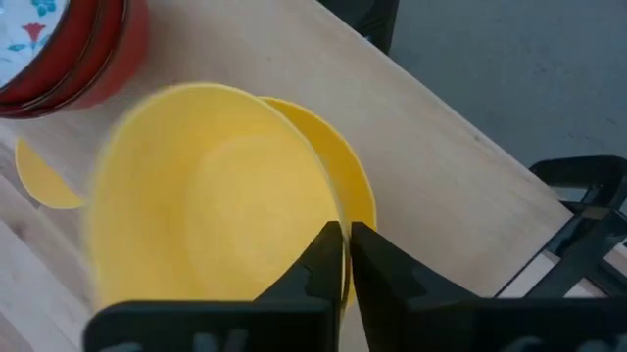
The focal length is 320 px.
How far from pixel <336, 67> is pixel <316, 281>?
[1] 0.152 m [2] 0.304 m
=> [1] 0.152 m
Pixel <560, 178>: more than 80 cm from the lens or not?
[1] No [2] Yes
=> [1] No
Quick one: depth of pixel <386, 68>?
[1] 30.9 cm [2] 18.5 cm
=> [2] 18.5 cm
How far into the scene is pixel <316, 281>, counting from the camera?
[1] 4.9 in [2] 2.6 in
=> [2] 2.6 in
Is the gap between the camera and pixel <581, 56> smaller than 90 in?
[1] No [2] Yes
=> [2] Yes
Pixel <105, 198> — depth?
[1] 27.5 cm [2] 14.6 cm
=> [2] 14.6 cm
